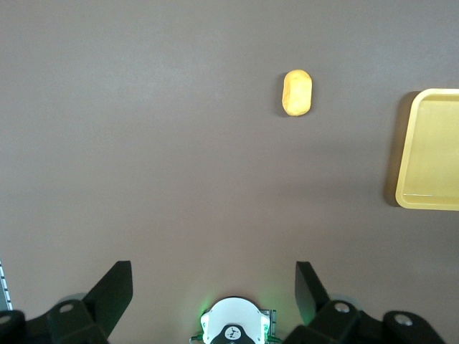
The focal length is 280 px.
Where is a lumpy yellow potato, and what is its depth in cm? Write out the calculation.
Position in the image: (297, 82)
Opposite edges: (295, 116), (298, 69)
Size in pixels = √((298 - 295)² + (116 - 69)²) = 47 px
True size ≈ 9.2 cm
Distance = focal length × true size / size in pixels = 280 × 9.2 / 47 = 54.8 cm
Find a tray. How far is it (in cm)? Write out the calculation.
Position in the image: (427, 185)
Opposite edges: (427, 89), (427, 208)
Size in pixels = 208 - 89 = 119 px
True size ≈ 26.2 cm
Distance = focal length × true size / size in pixels = 280 × 26.2 / 119 = 61.6 cm
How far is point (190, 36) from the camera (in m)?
0.59
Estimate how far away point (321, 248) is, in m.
0.69
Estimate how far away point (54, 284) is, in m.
0.78
